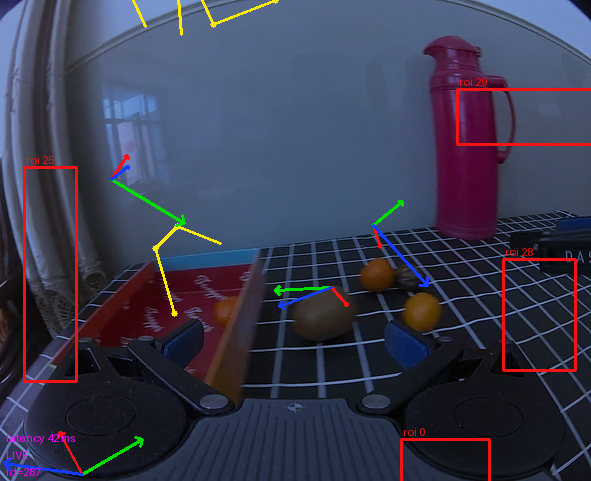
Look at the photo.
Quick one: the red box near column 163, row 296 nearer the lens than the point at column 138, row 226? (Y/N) Y.
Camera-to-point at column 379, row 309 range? 0.307m.
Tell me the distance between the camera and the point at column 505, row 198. 0.524m.
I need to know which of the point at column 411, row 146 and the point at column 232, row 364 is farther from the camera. The point at column 411, row 146.
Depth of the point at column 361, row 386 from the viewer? 0.208m.
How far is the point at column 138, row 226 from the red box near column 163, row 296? 0.277m.
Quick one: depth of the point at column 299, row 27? 0.412m.
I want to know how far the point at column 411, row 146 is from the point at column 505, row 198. 0.291m.
